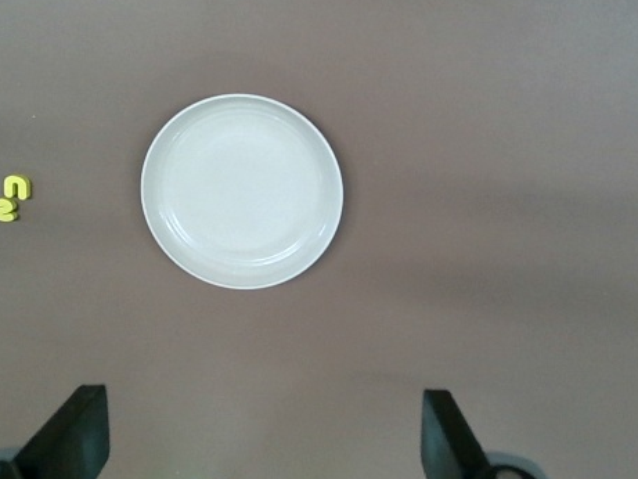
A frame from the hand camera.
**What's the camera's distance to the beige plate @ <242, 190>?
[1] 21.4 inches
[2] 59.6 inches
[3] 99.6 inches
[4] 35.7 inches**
[1] 21.4 inches

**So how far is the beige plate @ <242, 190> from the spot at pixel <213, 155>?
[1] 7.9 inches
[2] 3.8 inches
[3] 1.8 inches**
[3] 1.8 inches

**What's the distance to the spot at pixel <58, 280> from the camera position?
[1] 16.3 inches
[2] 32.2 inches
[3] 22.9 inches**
[3] 22.9 inches

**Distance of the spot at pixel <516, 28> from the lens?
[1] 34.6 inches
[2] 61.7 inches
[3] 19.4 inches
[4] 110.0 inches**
[3] 19.4 inches

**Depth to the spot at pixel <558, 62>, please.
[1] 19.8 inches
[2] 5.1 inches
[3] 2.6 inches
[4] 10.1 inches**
[1] 19.8 inches

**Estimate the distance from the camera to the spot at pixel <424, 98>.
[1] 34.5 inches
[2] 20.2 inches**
[2] 20.2 inches

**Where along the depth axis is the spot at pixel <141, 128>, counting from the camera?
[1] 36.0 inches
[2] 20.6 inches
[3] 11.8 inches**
[2] 20.6 inches

